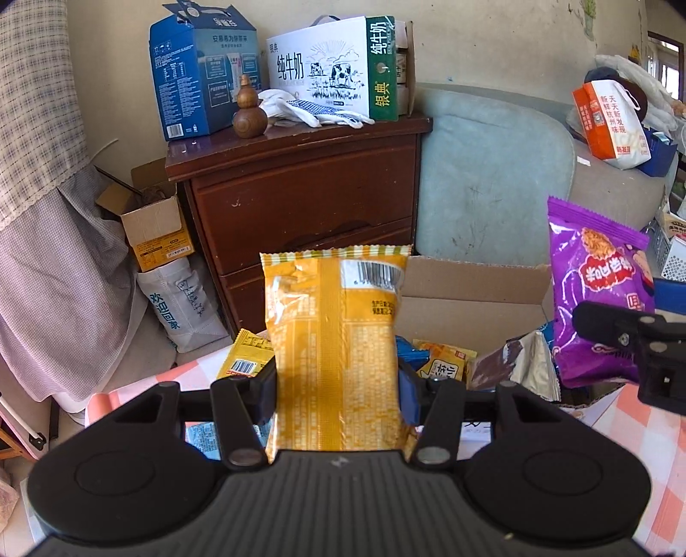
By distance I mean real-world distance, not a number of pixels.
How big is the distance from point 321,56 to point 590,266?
0.60m

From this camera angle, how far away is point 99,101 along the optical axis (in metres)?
0.53

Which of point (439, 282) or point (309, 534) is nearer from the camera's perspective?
point (309, 534)

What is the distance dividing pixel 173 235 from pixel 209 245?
143 mm

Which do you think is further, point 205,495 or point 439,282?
point 439,282

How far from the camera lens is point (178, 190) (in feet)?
1.83

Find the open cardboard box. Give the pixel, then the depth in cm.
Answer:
(472, 285), 36.4 cm

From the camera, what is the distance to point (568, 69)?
1.06 m

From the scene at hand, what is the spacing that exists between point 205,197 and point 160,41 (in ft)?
1.21

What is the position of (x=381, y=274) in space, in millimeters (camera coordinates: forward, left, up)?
(149, -20, 7)

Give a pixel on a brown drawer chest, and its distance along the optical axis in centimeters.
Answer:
(309, 202), 54.3 centimeters

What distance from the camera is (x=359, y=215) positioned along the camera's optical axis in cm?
61.3

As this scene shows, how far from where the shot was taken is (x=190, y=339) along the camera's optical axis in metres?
0.72

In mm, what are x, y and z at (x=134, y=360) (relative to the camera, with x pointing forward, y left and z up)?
(598, 458, -161)

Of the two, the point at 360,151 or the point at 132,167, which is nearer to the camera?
the point at 360,151

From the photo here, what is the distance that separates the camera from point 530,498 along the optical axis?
4.3 centimetres

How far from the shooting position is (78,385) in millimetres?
443

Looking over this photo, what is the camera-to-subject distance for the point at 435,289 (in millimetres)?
380

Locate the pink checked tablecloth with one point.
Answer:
(643, 424)

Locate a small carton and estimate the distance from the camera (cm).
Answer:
(154, 232), 54.3 cm

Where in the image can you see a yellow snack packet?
(335, 343)

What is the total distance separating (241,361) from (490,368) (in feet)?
0.80
